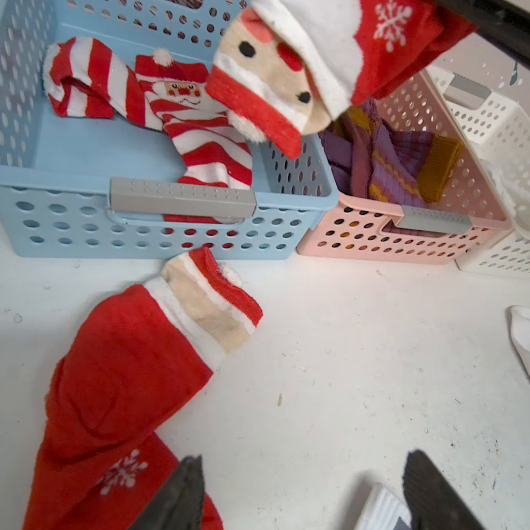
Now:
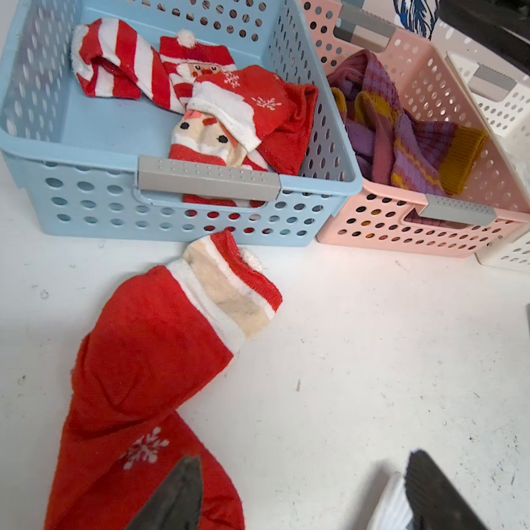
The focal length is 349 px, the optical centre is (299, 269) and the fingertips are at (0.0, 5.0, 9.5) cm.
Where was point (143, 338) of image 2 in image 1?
[120, 359]
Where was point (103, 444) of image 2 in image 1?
[79, 470]
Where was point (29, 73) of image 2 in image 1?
out of view
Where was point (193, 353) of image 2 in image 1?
[172, 372]
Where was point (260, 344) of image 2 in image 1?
[240, 360]
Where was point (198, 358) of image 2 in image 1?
[176, 377]
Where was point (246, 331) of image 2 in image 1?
[226, 348]
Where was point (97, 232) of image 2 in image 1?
[72, 252]
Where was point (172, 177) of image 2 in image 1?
[145, 198]
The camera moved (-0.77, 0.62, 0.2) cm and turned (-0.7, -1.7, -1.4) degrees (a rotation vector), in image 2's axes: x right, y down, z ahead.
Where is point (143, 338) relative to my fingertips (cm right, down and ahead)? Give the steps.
In image 1: (120, 359)
Lens distortion: small
Corrected for the turn = (120, 359) rotated by (0.7, 1.7, 1.4) degrees = (131, 349)
Shift in x = 131 - 143 = -12 px
Pixels from centre = 131 - 299 = -168 px
Depth = (focal length * move right - pixels from centre * move ahead) / shift = (349 * (-0.77) - (-168) * 0.2) / (-12) = (-268.73 - (-33.6)) / (-12) = -235.13 / (-12) = 19.6 cm
Right of the camera: about -8.8 cm
Down from the camera: about 3.6 cm
From the fingertips = (right, down, depth) - fingertips = (-8.8, 3.6, 19.6) - (0.0, 5.0, 9.5) = (-8.8, -1.4, 10.1) cm
Is that point where the fingertips would close? no
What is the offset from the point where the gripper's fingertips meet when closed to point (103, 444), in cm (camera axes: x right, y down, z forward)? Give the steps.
In image 1: (79, 470)
Lens distortion: small
Corrected for the turn = (79, 470) rotated by (0.7, 1.7, 1.4) degrees = (90, 456)
Shift in x = 90 - 103 = -13 px
Pixels from centre = 90 - 299 = -209 px
Depth = (focal length * move right - pixels from centre * move ahead) / shift = (349 * (-0.77) - (-209) * 0.2) / (-13) = (-268.73 - (-41.8)) / (-13) = -226.93 / (-13) = 17.5 cm
Right of the camera: about -9.9 cm
Down from the camera: about 8.2 cm
From the fingertips = (right, down, depth) - fingertips = (-9.9, 8.2, 17.5) - (0.0, 5.0, 9.5) = (-9.9, 3.2, 8.0) cm
Is that point where the fingertips would close? no
